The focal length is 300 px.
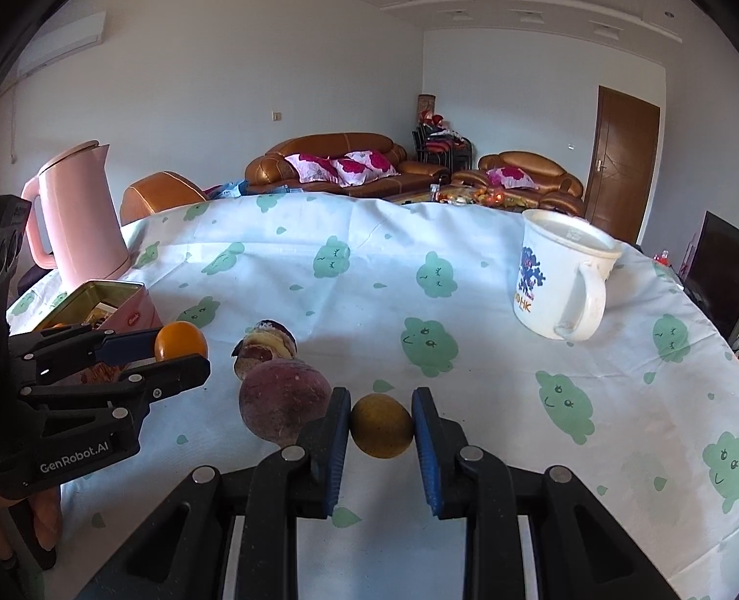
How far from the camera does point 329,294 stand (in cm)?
28.9

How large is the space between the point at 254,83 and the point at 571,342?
304.3 cm

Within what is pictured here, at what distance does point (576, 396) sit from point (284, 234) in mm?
364

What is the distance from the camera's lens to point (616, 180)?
2555 millimetres

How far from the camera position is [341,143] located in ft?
9.28

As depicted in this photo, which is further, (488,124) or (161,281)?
(488,124)

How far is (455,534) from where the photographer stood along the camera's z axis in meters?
0.11

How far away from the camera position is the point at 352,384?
19.3cm

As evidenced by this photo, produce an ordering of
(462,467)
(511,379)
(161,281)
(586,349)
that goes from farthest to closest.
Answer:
(161,281), (586,349), (511,379), (462,467)

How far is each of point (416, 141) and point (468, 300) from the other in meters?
4.11

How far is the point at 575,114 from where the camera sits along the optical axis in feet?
8.31

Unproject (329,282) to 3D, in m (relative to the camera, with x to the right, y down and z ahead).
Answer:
(-0.042, -0.018, 0.310)

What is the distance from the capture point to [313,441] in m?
0.08

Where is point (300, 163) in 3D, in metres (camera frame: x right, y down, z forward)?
(-0.584, -1.159, 2.291)

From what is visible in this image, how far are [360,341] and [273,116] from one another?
9.752 ft

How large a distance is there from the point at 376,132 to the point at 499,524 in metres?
4.05

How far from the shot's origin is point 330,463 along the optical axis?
73 millimetres

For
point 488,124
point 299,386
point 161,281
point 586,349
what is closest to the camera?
point 299,386

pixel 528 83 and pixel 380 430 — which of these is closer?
pixel 380 430

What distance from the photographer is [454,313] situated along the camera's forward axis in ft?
0.87

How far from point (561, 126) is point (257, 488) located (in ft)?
14.03

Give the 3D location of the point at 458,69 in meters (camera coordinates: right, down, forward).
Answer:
(1.221, -3.351, 3.205)

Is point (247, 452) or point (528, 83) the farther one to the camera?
point (528, 83)
